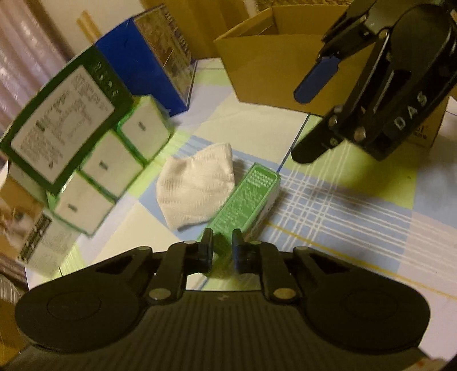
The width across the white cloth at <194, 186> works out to 3.3 inches.
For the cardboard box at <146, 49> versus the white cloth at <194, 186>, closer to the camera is the white cloth.
